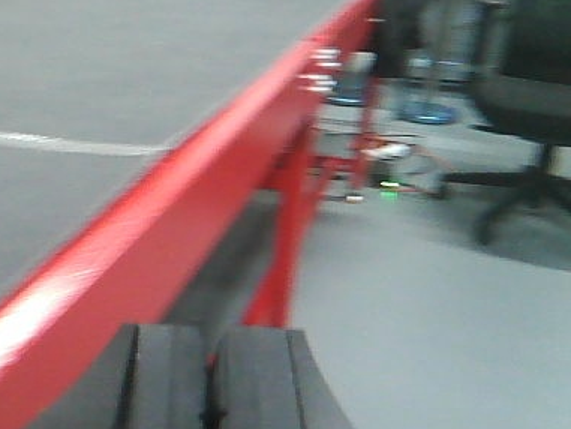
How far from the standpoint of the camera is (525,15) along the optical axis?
2679mm

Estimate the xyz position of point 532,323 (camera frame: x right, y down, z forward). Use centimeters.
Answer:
(64.9, 28.9, 207.6)

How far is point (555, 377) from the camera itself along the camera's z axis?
1.850 metres

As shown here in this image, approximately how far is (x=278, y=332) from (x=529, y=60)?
277.8 centimetres

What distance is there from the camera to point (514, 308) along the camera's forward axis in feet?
7.013

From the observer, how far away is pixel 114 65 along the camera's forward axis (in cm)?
93.1

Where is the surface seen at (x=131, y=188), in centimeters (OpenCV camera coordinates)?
(-11.9, -2.1, 56.0)

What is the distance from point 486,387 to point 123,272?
1504 millimetres

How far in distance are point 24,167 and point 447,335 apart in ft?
5.169

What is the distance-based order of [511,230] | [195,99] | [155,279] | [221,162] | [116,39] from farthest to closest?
[511,230]
[116,39]
[195,99]
[221,162]
[155,279]

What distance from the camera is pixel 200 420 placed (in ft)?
0.307

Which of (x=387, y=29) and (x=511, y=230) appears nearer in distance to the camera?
(x=387, y=29)

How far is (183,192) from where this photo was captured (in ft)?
1.866

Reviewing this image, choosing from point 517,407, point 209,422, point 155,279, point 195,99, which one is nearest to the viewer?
point 209,422

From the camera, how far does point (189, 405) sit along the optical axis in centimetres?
9.6

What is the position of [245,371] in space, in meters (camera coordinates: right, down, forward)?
(-0.006, 0.022, 0.103)

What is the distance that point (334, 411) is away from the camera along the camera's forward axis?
100 millimetres

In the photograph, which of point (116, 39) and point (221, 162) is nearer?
point (221, 162)

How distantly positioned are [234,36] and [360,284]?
1.248 metres

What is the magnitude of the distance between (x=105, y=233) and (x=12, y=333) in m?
0.131

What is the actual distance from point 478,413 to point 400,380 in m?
0.181

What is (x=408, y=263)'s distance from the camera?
235.4cm
